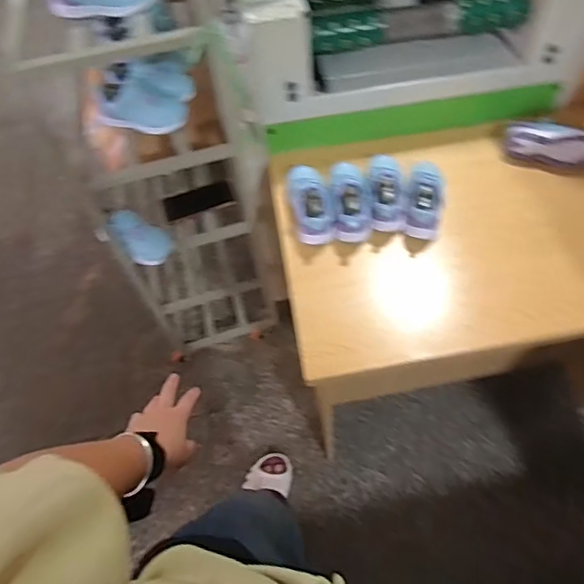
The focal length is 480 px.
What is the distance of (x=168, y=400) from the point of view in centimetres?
72.2

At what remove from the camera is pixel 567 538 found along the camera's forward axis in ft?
4.27

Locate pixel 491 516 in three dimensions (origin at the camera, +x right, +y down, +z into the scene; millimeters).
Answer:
(511, 558, 1339)

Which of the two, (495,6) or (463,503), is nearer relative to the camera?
(495,6)

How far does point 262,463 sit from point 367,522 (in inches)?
12.09

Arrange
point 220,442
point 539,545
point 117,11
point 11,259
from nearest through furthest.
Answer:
point 117,11 → point 539,545 → point 220,442 → point 11,259

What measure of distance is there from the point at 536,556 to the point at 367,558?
414 mm

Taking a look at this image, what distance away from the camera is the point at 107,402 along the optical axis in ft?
5.50

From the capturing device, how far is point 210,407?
5.050 ft

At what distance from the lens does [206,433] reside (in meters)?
1.52

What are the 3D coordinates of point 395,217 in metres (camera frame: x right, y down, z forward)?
(0.185, -0.136, 0.844)

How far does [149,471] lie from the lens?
23.41 inches

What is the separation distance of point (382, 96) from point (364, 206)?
0.23 m

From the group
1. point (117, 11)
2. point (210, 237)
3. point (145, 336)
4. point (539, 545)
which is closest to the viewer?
point (117, 11)

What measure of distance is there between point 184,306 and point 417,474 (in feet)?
2.55

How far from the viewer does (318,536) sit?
1.35m

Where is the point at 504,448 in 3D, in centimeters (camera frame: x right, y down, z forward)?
(59.2, 42.2, 142.2)

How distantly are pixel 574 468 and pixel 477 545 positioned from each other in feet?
1.06

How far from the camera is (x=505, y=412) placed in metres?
1.44

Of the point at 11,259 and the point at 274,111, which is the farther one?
the point at 11,259

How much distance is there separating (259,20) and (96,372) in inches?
52.56

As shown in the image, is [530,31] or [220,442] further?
[220,442]

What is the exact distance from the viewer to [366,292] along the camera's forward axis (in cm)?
81.7
